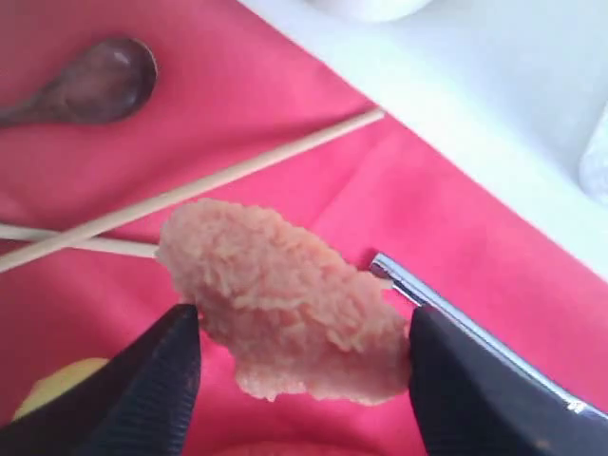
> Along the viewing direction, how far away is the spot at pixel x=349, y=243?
The spot at pixel x=349, y=243 sits about 0.225 metres away.
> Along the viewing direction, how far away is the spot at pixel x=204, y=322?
The spot at pixel x=204, y=322 sits about 0.117 metres away.
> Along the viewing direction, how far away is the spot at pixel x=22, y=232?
The spot at pixel x=22, y=232 sits about 0.225 metres away.
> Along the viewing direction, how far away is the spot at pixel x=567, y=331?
The spot at pixel x=567, y=331 sits about 0.218 metres away.
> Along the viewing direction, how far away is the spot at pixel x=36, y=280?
The spot at pixel x=36, y=280 sits about 0.225 metres away.
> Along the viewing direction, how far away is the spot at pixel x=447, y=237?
The spot at pixel x=447, y=237 sits about 0.224 metres away.
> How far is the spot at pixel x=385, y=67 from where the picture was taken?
Roughly 0.238 metres.
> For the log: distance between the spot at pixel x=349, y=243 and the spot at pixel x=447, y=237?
Close to 0.047 metres.
